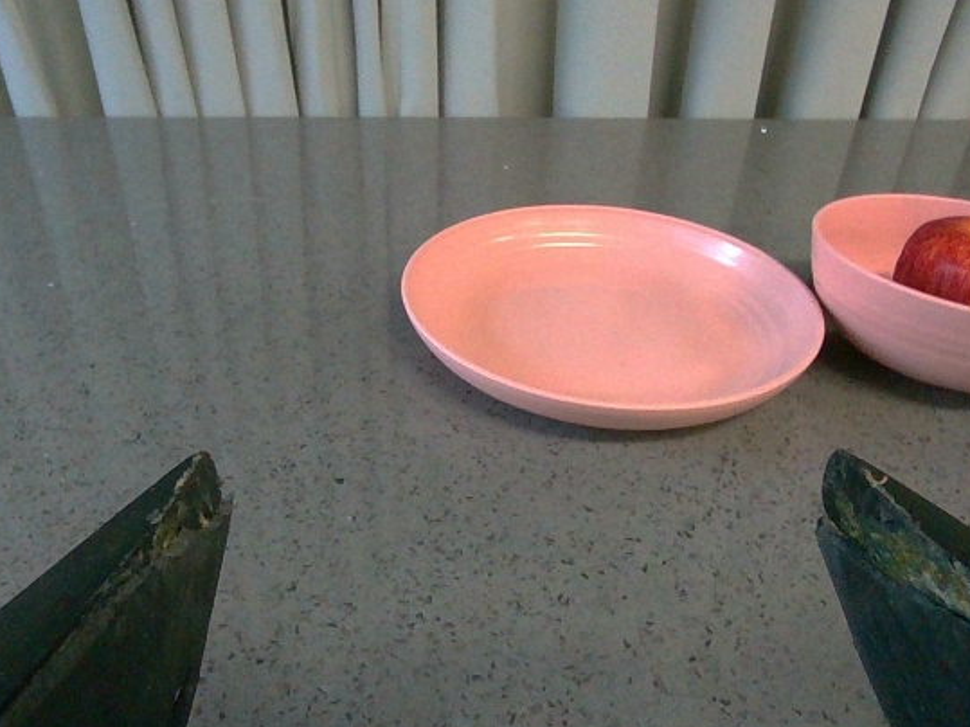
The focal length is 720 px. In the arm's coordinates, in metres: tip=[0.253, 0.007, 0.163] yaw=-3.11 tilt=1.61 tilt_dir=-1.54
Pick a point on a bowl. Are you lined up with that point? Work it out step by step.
Bowl: pixel (913, 321)
Spot straight below the gripper: below the image
Gap right in the image: about 0.178 m
Gap up in the image: about 0.167 m
Image right, in the arm's axes = (cos(yaw), sin(yaw)) = (cos(-3.11), sin(-3.11)) = (-1.000, -0.032)
Image up, in the arm's axes = (-sin(yaw), cos(yaw)) = (0.032, -1.000)
Move = gap right * image right + gap up * image up = 0.178 * (-1.000, -0.032) + 0.167 * (0.032, -1.000) = (-0.173, -0.173) m
Goal = tip + move = (0.253, 0.007) + (-0.173, -0.173) = (0.080, -0.166) m
Length of the move = sqrt((-0.173)^2 + (-0.173)^2) = 0.245 m
Lined up (within 0.02 m)? 0.245 >= 0.02, so no
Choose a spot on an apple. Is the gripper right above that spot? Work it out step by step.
Apple: pixel (965, 263)
Spot straight below the gripper: below the image
Gap right in the image: about 0.214 m
Gap up in the image: about 0.196 m
Image right, in the arm's axes = (cos(yaw), sin(yaw)) = (cos(-3.11), sin(-3.11)) = (-1.000, -0.032)
Image up, in the arm's axes = (-sin(yaw), cos(yaw)) = (0.032, -1.000)
Move = gap right * image right + gap up * image up = 0.214 * (-1.000, -0.032) + 0.196 * (0.032, -1.000) = (-0.208, -0.203) m
Goal = tip + move = (0.253, 0.007) + (-0.208, -0.203) = (0.045, -0.196) m
Length of the move = sqrt((-0.208)^2 + (-0.203)^2) = 0.291 m
Lined up (within 0.02 m)? 0.291 >= 0.02, so no
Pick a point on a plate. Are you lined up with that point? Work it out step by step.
Plate: pixel (616, 310)
Spot straight below the gripper: below the image
Gap right in the image: about 0.082 m
Gap up in the image: about 0.247 m
Image right, in the arm's axes = (cos(yaw), sin(yaw)) = (cos(-3.11), sin(-3.11)) = (-1.000, -0.032)
Image up, in the arm's axes = (-sin(yaw), cos(yaw)) = (0.032, -1.000)
Move = gap right * image right + gap up * image up = 0.082 * (-1.000, -0.032) + 0.247 * (0.032, -1.000) = (-0.074, -0.250) m
Goal = tip + move = (0.253, 0.007) + (-0.074, -0.250) = (0.179, -0.243) m
Length of the move = sqrt((-0.074)^2 + (-0.250)^2) = 0.261 m
Lined up (within 0.02 m)? 0.261 >= 0.02, so no
